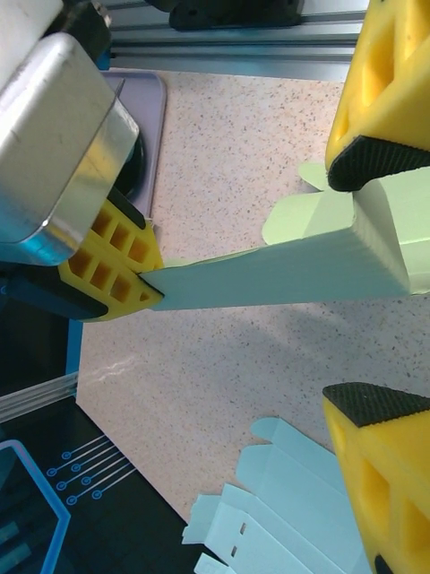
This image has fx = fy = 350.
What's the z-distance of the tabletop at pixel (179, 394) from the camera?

approx. 0.576 m

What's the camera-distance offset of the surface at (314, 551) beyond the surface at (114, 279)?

approx. 0.299 m

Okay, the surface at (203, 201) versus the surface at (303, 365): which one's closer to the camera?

the surface at (303, 365)

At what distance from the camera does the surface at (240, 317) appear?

approx. 0.474 m

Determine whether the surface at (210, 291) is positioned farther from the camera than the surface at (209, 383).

no

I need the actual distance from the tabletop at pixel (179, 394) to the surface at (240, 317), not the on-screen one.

approx. 0.193 m

